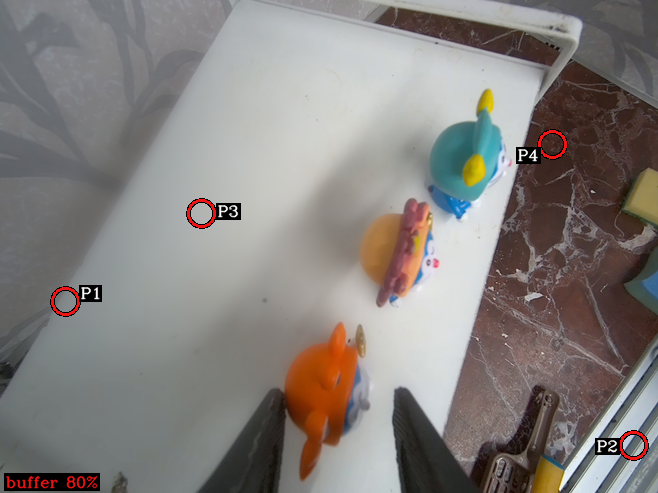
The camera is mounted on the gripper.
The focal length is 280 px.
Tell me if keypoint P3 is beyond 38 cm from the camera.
no

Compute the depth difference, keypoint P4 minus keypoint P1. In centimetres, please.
32.8

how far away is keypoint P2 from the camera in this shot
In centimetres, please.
36.2

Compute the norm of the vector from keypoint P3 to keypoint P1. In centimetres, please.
8.2

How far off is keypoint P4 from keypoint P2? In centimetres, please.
43.7

